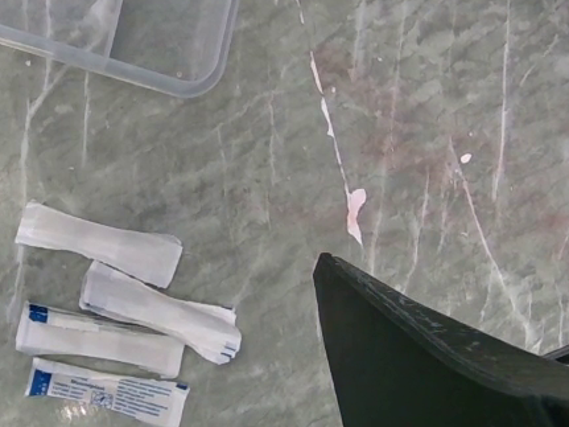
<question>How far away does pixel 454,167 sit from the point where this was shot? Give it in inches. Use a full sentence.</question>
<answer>The distance from the camera to pixel 454,167 is 14.7 in.</answer>
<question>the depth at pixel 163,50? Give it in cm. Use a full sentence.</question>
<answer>Pixel 163,50 lies at roughly 29.8 cm from the camera.</answer>
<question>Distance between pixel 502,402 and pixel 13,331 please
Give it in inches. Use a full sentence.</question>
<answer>A straight line from pixel 502,402 to pixel 13,331 would be 10.0 in long.</answer>
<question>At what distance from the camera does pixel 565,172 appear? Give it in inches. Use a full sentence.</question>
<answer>In this image, the depth of pixel 565,172 is roughly 16.0 in.</answer>
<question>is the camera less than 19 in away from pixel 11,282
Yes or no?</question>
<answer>yes</answer>
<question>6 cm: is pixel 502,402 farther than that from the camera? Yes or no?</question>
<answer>yes</answer>
